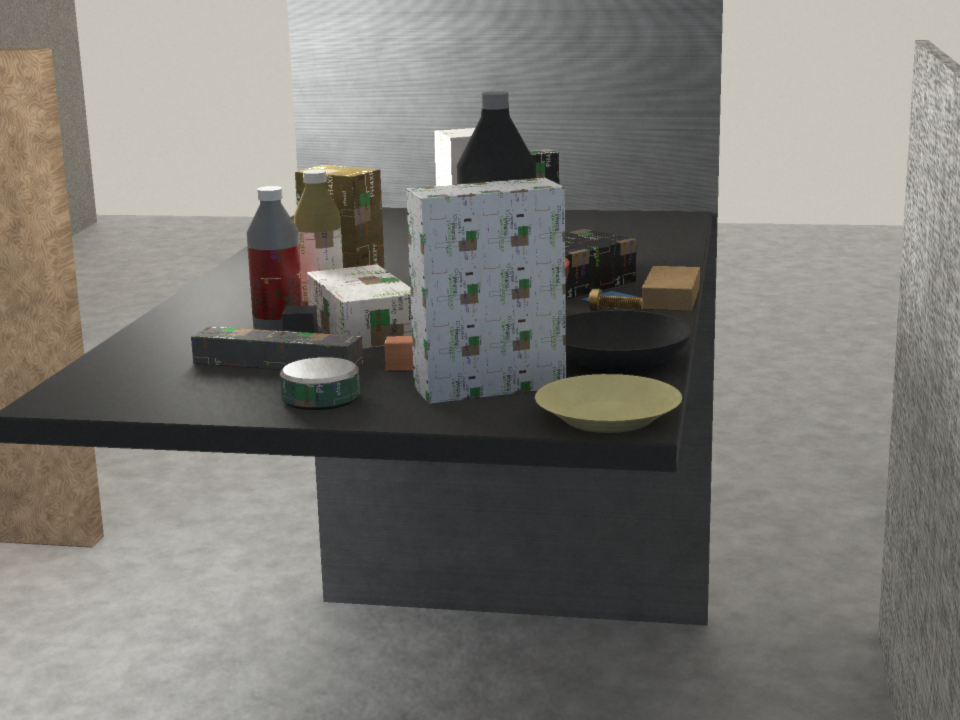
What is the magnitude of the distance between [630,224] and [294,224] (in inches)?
29.89

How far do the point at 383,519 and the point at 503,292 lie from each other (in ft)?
4.32

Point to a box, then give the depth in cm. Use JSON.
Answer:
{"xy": [671, 288], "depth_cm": 188.8}

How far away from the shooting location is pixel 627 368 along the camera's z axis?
1.62 meters

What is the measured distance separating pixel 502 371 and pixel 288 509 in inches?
72.34

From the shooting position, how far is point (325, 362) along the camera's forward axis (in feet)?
5.22

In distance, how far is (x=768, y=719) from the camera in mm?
2415

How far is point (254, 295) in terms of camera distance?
6.044 feet

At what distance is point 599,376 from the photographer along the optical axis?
5.125 ft

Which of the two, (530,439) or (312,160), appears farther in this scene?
(312,160)

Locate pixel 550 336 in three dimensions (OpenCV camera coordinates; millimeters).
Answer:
(76, -25, 1577)

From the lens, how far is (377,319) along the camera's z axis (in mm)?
1757

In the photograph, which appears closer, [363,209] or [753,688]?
[363,209]

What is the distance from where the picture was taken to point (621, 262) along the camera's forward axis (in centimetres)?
202.0

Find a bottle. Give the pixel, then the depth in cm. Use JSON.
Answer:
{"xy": [317, 228], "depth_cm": 188.9}

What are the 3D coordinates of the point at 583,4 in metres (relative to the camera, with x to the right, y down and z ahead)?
(0.173, -0.595, 2.443)

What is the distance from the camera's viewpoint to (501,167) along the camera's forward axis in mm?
1577

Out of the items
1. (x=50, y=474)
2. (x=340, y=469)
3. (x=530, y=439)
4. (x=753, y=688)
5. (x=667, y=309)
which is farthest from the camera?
(x=50, y=474)

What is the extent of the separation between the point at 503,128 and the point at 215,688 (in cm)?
136.4
